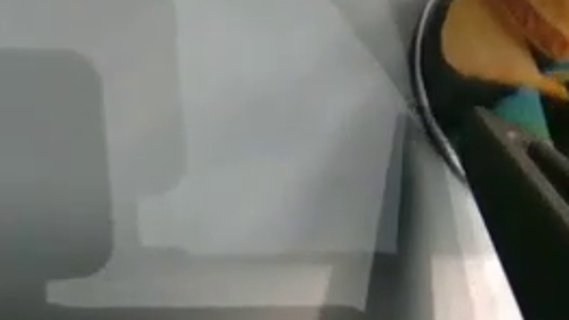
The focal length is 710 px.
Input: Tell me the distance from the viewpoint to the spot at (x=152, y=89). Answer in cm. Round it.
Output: It's roughly 15 centimeters from the lens.
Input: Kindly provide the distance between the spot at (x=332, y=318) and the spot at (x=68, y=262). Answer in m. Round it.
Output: Somewhere around 0.05 meters.
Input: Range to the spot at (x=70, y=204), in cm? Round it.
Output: Depth: 13 centimeters.
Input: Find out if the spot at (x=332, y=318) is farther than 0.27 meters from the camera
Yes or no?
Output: No
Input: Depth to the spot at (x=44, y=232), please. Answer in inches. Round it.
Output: The depth is 5 inches.
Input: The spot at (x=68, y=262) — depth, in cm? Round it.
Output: Depth: 13 centimeters.
